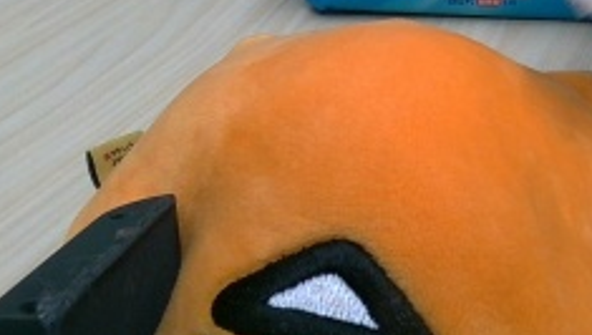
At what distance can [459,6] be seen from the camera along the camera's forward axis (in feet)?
0.93

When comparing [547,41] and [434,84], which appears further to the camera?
[547,41]

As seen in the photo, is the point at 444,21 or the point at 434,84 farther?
the point at 444,21

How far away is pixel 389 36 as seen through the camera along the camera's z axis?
9.2 cm

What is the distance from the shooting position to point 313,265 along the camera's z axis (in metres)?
0.07

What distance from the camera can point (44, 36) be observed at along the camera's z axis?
12.38 inches

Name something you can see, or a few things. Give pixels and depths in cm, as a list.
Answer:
- orange plush toy (399, 197): 7.4 cm

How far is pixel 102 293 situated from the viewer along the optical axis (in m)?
0.07

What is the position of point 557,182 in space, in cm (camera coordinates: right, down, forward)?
(4.2, 0.2, 8.4)

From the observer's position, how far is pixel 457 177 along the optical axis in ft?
0.25

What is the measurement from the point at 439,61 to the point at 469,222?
29 millimetres

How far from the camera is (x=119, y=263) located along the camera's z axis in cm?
7.3

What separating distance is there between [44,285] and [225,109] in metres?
0.04

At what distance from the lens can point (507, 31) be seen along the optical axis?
28.2cm

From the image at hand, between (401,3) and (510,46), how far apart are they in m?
0.06

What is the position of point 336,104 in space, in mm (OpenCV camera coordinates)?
(6, -9, 82)

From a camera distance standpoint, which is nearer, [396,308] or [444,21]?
[396,308]

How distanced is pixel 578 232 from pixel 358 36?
48mm
